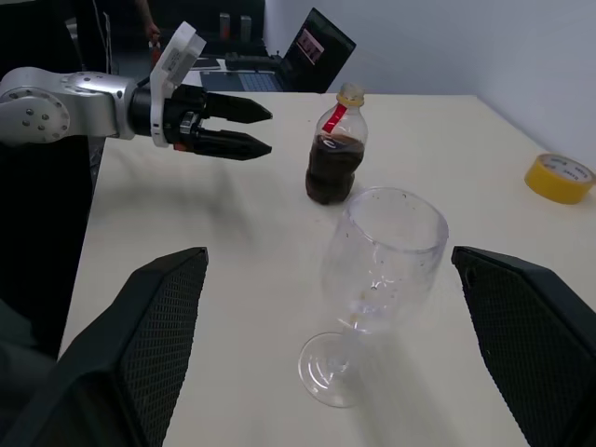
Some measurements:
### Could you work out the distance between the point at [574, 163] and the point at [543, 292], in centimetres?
67.0 cm

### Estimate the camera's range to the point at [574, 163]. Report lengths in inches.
23.2 in

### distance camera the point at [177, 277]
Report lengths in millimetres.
80 mm

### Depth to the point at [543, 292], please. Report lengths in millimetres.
70 mm

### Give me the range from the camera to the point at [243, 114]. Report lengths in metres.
0.432 m

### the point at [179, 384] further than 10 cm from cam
no

